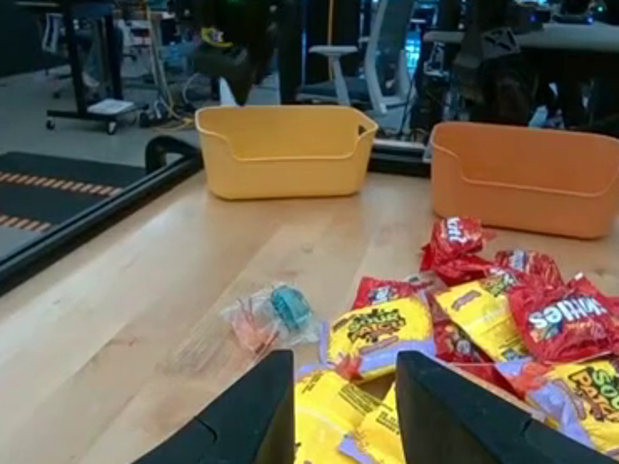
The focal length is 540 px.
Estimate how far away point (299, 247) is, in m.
0.511
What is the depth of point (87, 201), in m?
3.023
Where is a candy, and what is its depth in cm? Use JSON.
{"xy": [331, 403], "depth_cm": 29.8}
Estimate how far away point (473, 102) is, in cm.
67.3
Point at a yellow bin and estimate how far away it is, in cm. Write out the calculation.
Position in the image: (284, 159)
Endpoints: (205, 153), (371, 150)
Span in pixels = sqrt((371 - 205)**2 + (153 - 150)**2) = 166 px
Actual span ~ 18.8 cm
Depth = focal length * actual span / span in pixels = 540 * 18.8 / 166 = 61.2 cm
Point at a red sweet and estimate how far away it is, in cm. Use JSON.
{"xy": [576, 327], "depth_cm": 31.1}
